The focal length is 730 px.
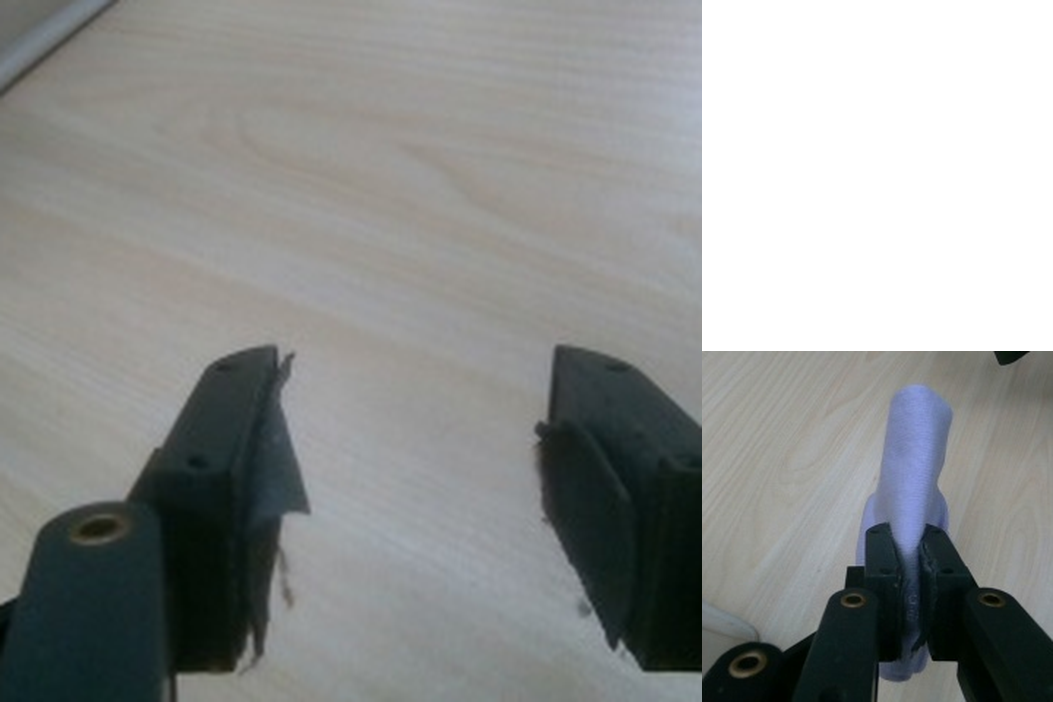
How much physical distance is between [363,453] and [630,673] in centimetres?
7.3

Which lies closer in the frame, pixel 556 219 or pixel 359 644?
pixel 359 644

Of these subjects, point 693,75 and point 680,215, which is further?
point 693,75

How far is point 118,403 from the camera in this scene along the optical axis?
0.656 ft

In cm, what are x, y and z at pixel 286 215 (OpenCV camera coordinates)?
(-2.1, -4.3, 23.1)

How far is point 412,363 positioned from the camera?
18.7 cm

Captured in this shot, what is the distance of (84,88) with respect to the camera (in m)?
0.30

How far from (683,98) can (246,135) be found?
0.14 metres

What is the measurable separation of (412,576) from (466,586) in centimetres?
1.1

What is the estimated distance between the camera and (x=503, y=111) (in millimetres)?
238

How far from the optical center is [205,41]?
1.002ft

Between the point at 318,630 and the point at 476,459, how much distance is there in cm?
5.1

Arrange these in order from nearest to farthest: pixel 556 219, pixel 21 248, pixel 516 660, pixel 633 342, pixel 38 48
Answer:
pixel 516 660, pixel 633 342, pixel 556 219, pixel 21 248, pixel 38 48

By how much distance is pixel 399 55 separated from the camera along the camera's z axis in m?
0.27

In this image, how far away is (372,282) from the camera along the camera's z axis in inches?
8.12

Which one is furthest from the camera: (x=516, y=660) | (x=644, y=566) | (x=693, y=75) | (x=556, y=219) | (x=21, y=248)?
(x=21, y=248)

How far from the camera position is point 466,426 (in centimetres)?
17.3

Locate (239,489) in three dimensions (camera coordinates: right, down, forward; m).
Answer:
(-0.011, 0.014, 0.074)

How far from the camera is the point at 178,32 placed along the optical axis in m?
0.32

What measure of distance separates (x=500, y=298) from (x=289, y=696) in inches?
4.30

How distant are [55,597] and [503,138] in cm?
20.4

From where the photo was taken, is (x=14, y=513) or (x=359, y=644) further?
(x=14, y=513)

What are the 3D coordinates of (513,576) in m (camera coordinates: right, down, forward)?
(0.034, 0.047, 0.151)
